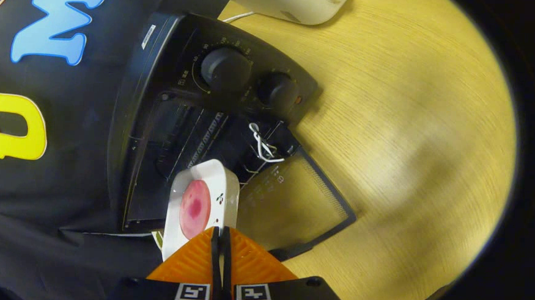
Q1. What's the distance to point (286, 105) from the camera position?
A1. 18.8 cm

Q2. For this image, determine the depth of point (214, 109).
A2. 15.8 cm

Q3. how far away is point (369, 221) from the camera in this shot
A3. 17.3 cm

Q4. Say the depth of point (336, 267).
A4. 17.8 cm

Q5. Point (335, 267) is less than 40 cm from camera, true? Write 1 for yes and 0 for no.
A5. 1

